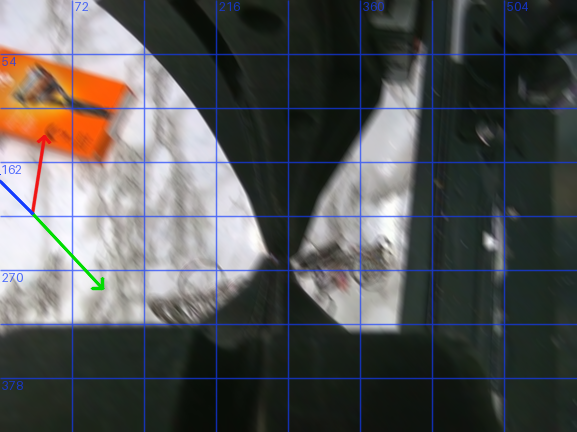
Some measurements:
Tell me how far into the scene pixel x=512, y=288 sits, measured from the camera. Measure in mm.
374
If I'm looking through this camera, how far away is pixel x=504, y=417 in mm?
342
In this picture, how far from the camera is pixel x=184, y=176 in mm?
410
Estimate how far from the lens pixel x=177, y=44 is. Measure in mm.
75
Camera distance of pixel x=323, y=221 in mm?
396
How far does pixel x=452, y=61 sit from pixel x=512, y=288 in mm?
289
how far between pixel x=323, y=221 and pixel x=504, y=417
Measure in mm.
265
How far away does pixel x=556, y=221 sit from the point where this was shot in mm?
391
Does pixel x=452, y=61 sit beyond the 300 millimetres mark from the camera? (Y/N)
Y
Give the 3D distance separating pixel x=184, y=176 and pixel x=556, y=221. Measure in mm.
424
